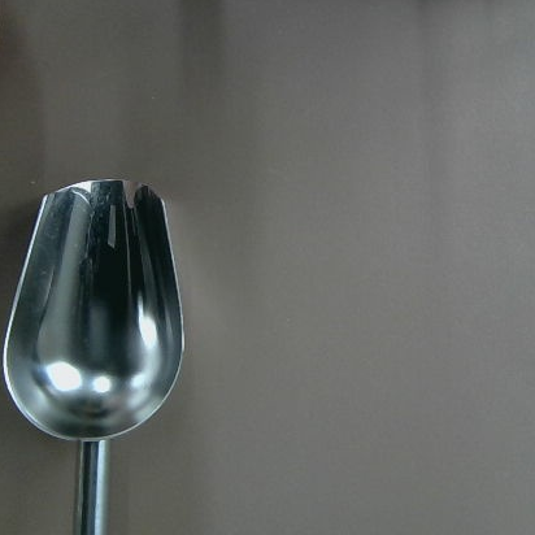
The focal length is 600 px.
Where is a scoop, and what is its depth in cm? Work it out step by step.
Pixel: (95, 333)
Opposite edges: (7, 334), (176, 374)
Apparent size = sqrt((176 - 7)^2 + (374 - 334)^2) = 174 px
Actual size: about 9.6 cm
Depth = focal length * actual size / apparent size = 600 * 9.6 / 174 = 33.1 cm
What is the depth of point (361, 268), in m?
0.378
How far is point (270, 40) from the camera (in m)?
0.375
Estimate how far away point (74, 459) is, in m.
0.368
